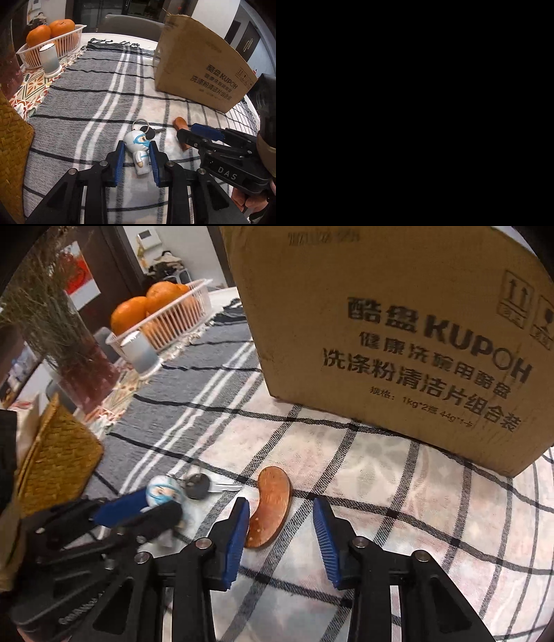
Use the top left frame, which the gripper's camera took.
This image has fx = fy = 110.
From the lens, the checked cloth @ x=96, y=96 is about 16.2 cm away.
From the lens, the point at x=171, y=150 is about 14.0 cm away.
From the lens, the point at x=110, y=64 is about 22.1 cm away.
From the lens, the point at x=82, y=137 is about 12.3 cm away.
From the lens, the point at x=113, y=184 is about 6.4 cm away.
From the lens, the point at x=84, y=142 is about 12.0 cm away.
